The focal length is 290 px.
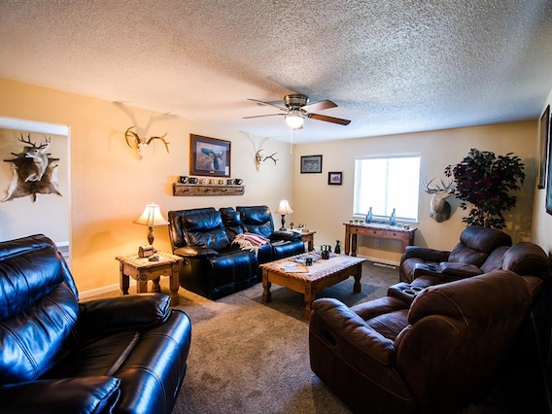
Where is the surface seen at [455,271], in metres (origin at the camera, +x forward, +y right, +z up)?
(2.76, 1.75, -0.63)

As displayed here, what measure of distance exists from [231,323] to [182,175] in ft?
8.29

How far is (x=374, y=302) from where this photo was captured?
2.36 m

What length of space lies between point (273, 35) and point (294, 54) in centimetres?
32

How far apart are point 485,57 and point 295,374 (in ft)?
9.05

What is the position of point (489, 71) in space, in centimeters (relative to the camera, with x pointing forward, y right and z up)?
(233, 177, 112)

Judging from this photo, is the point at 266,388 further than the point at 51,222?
No

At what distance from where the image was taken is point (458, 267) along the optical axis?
9.18 ft

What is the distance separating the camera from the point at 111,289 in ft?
12.5

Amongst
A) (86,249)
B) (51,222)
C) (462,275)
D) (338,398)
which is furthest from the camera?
(51,222)

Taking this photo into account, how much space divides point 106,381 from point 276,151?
548 cm

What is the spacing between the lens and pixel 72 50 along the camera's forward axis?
7.32 feet

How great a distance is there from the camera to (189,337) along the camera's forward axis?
6.25 feet

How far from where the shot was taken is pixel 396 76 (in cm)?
253

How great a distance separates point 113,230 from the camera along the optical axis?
3.79m

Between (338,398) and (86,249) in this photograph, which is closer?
(338,398)

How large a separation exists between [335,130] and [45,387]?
474 centimetres

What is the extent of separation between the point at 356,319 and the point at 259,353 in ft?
3.39

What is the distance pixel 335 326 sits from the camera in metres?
1.77

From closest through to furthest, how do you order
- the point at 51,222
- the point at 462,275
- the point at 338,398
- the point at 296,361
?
the point at 338,398, the point at 296,361, the point at 462,275, the point at 51,222

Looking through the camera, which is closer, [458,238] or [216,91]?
[216,91]

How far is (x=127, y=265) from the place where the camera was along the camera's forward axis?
3.36 m

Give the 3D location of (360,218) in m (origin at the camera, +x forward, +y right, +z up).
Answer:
(5.71, 1.69, -0.22)
